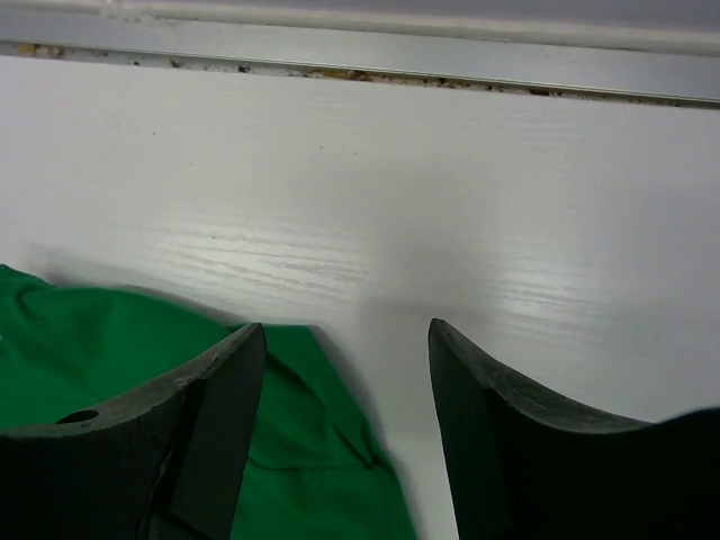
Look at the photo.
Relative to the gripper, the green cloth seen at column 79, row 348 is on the left.
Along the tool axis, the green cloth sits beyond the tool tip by 4 cm.
